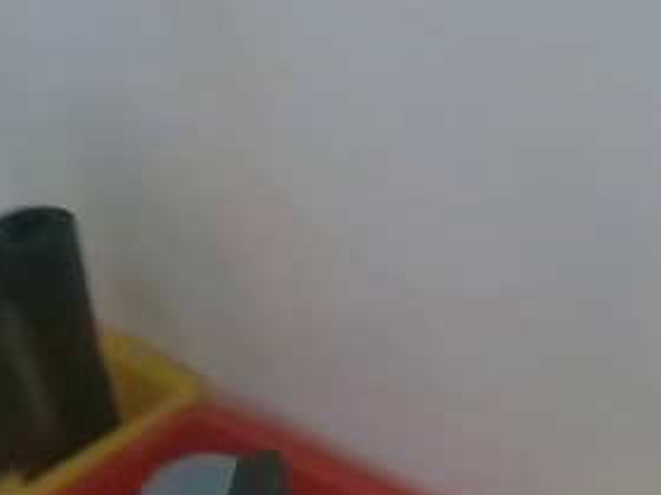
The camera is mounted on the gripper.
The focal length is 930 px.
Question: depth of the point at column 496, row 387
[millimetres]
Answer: around 364 millimetres

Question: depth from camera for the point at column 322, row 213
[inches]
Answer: around 15.6 inches

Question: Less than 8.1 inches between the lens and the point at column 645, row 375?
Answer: no

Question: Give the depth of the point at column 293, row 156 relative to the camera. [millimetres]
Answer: around 396 millimetres

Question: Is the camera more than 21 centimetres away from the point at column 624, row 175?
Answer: yes

